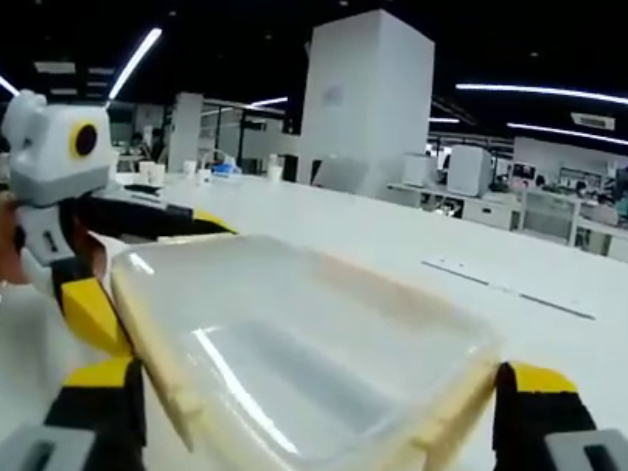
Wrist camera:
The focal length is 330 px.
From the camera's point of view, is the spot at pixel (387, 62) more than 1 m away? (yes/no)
yes
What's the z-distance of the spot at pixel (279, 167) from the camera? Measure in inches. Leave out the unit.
68.2
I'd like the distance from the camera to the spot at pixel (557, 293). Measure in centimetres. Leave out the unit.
39.4
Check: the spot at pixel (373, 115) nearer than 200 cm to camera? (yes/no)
no
